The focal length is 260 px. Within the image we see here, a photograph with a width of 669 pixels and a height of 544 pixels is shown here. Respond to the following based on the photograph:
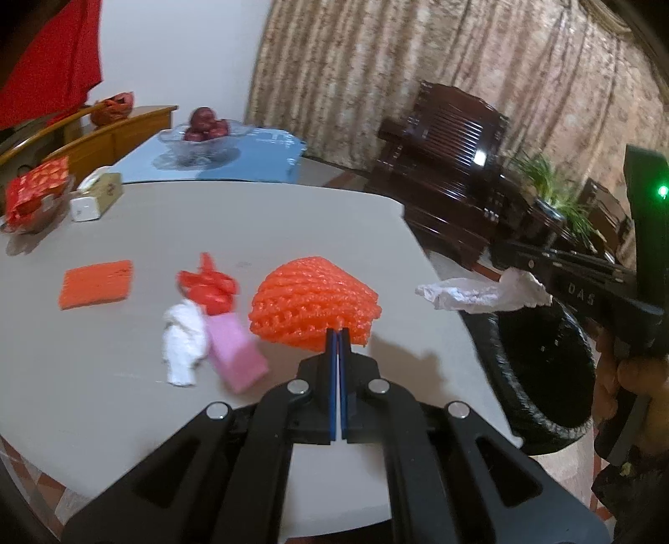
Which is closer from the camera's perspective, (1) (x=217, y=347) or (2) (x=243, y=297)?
(1) (x=217, y=347)

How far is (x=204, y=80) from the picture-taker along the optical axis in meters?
1.397

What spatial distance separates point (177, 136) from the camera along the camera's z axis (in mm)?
531

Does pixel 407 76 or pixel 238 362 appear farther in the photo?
pixel 407 76

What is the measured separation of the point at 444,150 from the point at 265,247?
5.634 ft

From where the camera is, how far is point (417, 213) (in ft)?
4.422

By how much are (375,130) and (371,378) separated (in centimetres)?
224.9

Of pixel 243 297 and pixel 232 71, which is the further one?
pixel 232 71

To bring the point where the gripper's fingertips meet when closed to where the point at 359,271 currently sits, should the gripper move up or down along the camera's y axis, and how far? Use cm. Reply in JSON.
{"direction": "up", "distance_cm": 4.0}

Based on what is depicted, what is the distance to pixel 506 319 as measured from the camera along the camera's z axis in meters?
0.453

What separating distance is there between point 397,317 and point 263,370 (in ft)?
0.619

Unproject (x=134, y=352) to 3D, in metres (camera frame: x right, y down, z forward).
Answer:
(-0.223, 0.086, 0.210)

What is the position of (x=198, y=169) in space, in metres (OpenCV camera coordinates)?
(-0.350, -0.267, 0.545)

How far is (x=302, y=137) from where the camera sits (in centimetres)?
212.8

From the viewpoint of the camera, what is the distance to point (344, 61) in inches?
63.00

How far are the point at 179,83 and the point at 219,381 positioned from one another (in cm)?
205.5

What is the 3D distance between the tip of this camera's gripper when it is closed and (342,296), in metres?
0.026

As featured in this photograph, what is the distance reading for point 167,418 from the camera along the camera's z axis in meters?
0.176

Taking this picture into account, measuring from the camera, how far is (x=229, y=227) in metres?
0.403

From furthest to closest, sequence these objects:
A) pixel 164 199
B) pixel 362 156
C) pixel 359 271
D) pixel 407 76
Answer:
pixel 362 156, pixel 407 76, pixel 164 199, pixel 359 271

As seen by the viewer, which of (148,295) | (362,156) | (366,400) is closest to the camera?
(366,400)

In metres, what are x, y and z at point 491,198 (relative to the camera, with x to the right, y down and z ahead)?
(0.852, -0.421, 1.183)

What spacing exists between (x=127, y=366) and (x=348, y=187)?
1833 mm

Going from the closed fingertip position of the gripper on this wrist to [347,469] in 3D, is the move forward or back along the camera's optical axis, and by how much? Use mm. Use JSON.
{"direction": "forward", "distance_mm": 53}

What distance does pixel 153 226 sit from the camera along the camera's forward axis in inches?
14.35

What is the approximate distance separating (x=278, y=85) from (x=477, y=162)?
6.071 ft

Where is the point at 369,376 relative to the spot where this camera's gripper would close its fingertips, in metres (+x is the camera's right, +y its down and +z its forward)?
(0.013, 0.003, -0.040)
